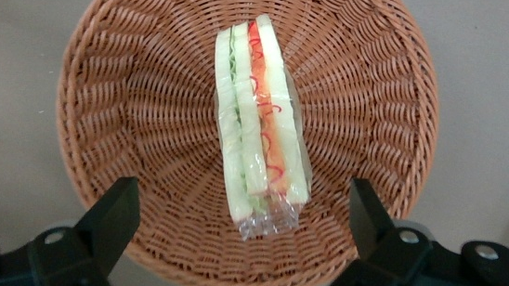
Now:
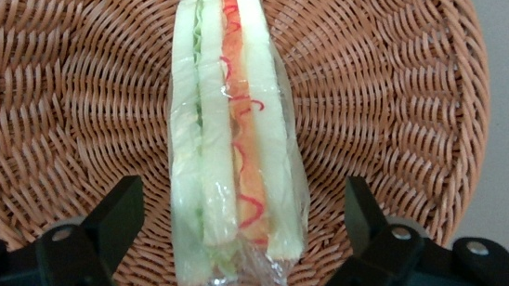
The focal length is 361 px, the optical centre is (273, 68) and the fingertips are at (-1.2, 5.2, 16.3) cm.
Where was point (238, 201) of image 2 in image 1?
[267, 168]
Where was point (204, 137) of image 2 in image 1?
[243, 129]
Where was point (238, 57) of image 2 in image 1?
[262, 76]
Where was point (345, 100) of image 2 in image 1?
[338, 106]
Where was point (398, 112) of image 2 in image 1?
[377, 115]
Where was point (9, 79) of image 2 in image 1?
[94, 92]
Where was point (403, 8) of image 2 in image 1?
[378, 39]
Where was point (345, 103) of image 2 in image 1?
[337, 108]
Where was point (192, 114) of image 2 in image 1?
[234, 115]
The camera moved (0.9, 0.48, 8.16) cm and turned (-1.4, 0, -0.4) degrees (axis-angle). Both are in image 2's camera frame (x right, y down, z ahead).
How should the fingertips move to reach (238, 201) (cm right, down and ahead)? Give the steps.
In image 1: (267, 168)
Lens distortion: small
Corrected for the turn = (267, 168) rotated by (1.4, 0, 0.4) degrees = (266, 159)
Parallax in y = 159 - 201 = -42 px
Pixels from centre = 159 - 68 = 91 px
Depth = (focal length * move down - pixels from centre * move ahead) / parallax = (361 * 0.48 - 91 * 8.16) / (-42) = (173.28 - 742.56) / (-42) = -569.28 / (-42) = 13.6 cm
Right of the camera = (x - centre x) * depth / focal length = (238 - 273) * 13.6 / 361 = -1.3 cm
Down from the camera = (y - centre y) * depth / focal length = (201 - 68) * 13.6 / 361 = 5.0 cm
From the fingertips = (right, down, depth) - fingertips = (-1.3, 5.0, 13.6) - (-1.2, 5.2, 16.3) = (-0.1, -0.2, -2.7) cm
Between the fingers? maybe
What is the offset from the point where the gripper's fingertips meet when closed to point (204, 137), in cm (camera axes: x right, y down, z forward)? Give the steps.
In image 1: (243, 129)
Lens distortion: small
Corrected for the turn = (243, 129) rotated by (1.4, 0, 0.4) degrees = (243, 120)
Parallax in x = 243 - 204 = 39 px
Pixels from centre = 243 - 273 = -30 px
Depth = (focal length * move right - pixels from centre * move ahead) / parallax = (361 * 0.9 - (-30) * 8.16) / 39 = (324.9 - (-244.8)) / 39 = 569.7 / 39 = 14.6 cm
Right of the camera = (x - centre x) * depth / focal length = (204 - 273) * 14.6 / 361 = -2.8 cm
Down from the camera = (y - centre y) * depth / focal length = (137 - 68) * 14.6 / 361 = 2.8 cm
From the fingertips = (right, down, depth) - fingertips = (-2.8, 2.8, 14.6) - (-1.2, 5.2, 16.3) = (-1.6, -2.4, -1.7) cm
Between the fingers? no
